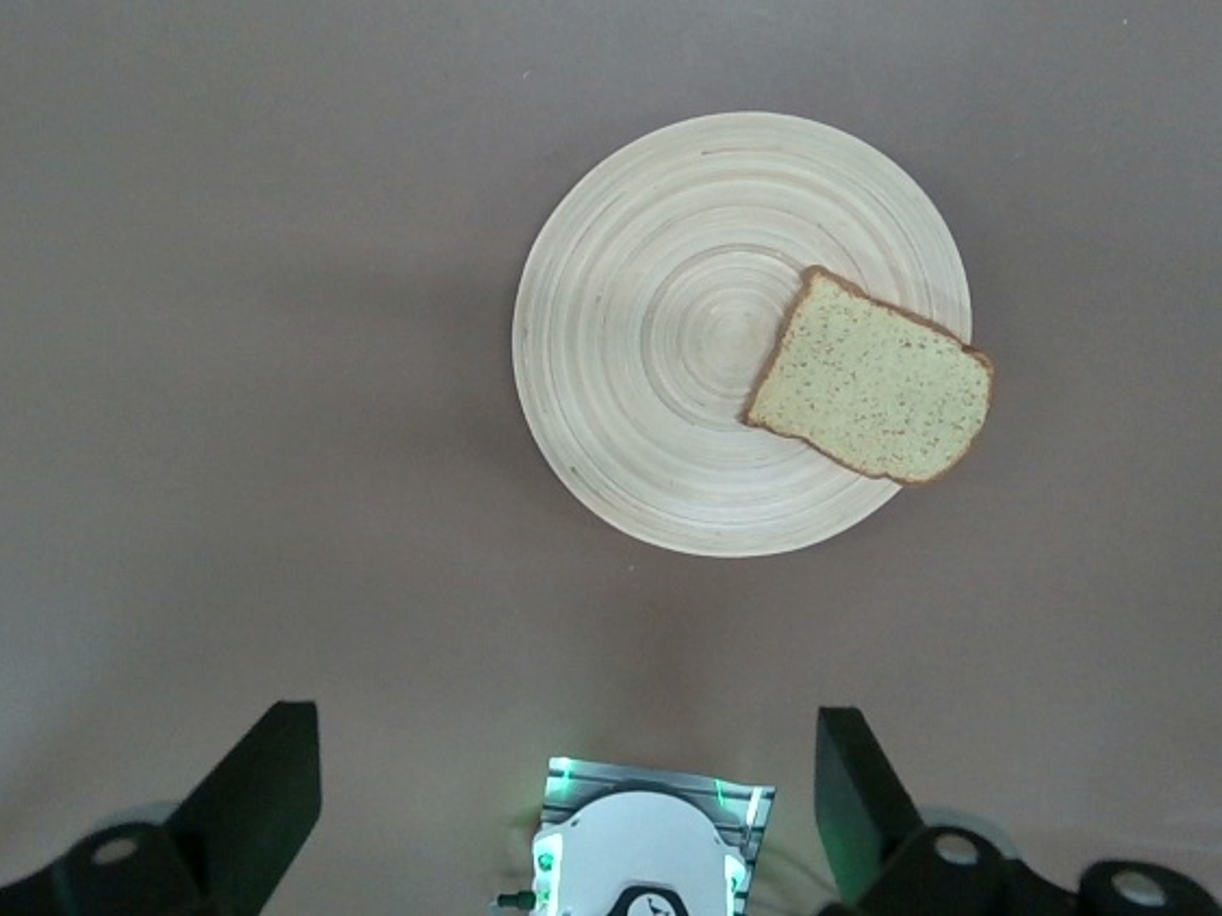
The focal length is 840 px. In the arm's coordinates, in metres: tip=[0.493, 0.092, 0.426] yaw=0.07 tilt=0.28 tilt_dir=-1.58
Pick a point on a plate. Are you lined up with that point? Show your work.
Plate: at (665, 270)
Going straight down, the gripper lands at: (621, 269)
Gap right in the picture: about 0.028 m
Gap up in the picture: about -0.002 m
Picture right, in the arm's axes = (cos(yaw), sin(yaw)) = (cos(0.07), sin(0.07)) = (0.998, 0.070)
Picture up, in the arm's axes = (-sin(yaw), cos(yaw)) = (-0.070, 0.998)
Move = gap right * picture right + gap up * picture up = 0.028 * (0.998, 0.070) + (-0.002) * (-0.070, 0.998) = (0.028, 0.000) m
Target = tip + move = (0.493, 0.092) + (0.028, 0.000) = (0.521, 0.092) m
Distance to move = sqrt(0.028^2 + 0.000^2) = 0.028 m
Lined up (within 0.02 m)? 0.028 >= 0.02, so no
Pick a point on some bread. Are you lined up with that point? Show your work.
Bread: at (867, 383)
Going straight down, the gripper lands at: (621, 269)
Gap right in the picture: about 0.158 m
Gap up in the picture: about -0.070 m
Picture right, in the arm's axes = (cos(yaw), sin(yaw)) = (cos(0.07), sin(0.07)) = (0.998, 0.070)
Picture up, in the arm's axes = (-sin(yaw), cos(yaw)) = (-0.070, 0.998)
Move = gap right * picture right + gap up * picture up = 0.158 * (0.998, 0.070) + (-0.070) * (-0.070, 0.998) = (0.163, -0.059) m
Target = tip + move = (0.493, 0.092) + (0.163, -0.059) = (0.656, 0.033) m
Distance to move = sqrt(0.163^2 + (-0.059)^2) = 0.173 m
Lined up (within 0.02 m)? 0.173 >= 0.02, so no
